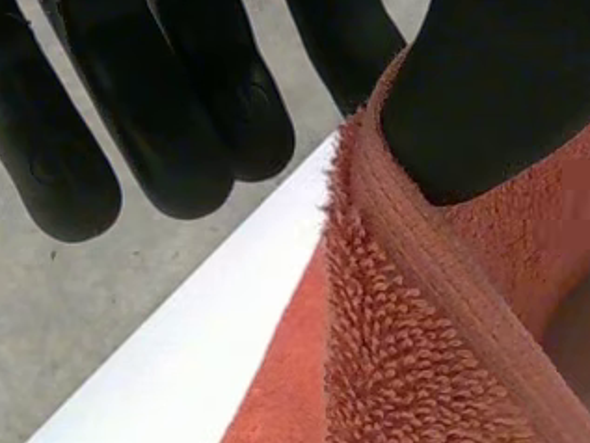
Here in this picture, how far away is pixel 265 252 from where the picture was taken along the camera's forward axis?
0.574 meters

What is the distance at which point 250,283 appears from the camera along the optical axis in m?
0.542

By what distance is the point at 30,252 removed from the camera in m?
0.617

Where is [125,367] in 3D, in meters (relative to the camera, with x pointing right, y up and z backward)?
(-0.138, -0.119, -0.590)

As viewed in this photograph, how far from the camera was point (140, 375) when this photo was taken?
0.547 m

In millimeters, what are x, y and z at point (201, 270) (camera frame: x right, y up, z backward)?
(-84, -45, -658)

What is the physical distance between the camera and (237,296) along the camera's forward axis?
539 millimetres

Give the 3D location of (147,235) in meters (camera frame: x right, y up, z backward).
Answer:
(-0.134, -0.013, -0.659)

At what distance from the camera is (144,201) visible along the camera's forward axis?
0.657 meters

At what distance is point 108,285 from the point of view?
2.118ft

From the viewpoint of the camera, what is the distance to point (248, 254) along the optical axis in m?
0.600

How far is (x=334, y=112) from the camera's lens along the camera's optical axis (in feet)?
2.399
